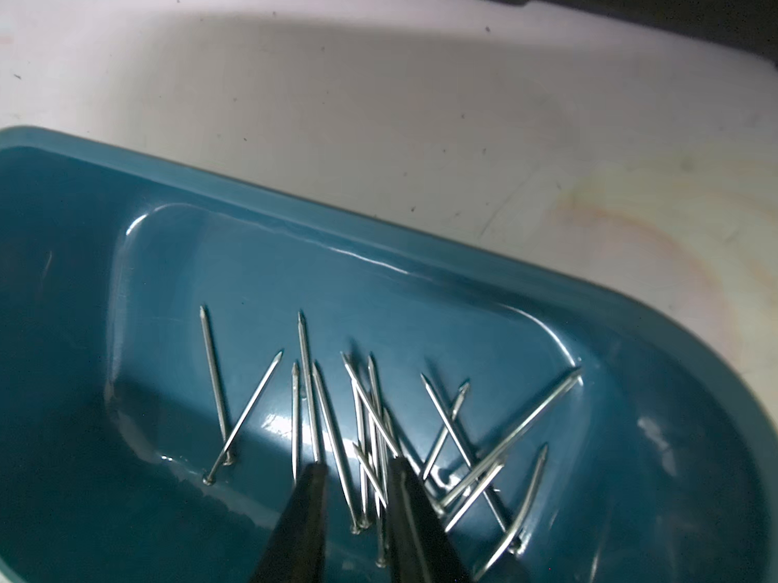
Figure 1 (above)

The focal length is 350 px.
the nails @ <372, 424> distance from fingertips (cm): 5.6
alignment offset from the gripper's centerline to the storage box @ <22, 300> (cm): left: 13.9 and up: 1.7
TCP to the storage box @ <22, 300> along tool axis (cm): 6.2
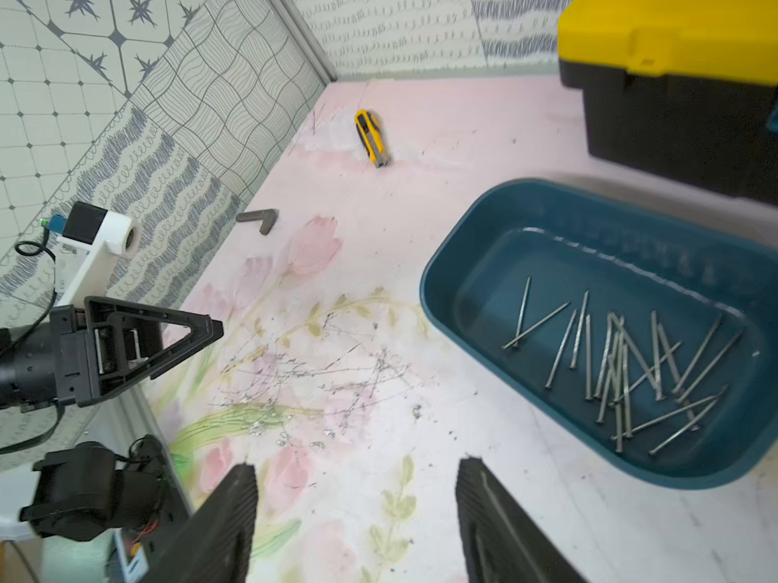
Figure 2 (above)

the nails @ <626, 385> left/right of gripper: right
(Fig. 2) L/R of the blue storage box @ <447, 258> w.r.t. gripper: right
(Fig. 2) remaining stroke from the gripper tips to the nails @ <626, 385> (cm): 15.1
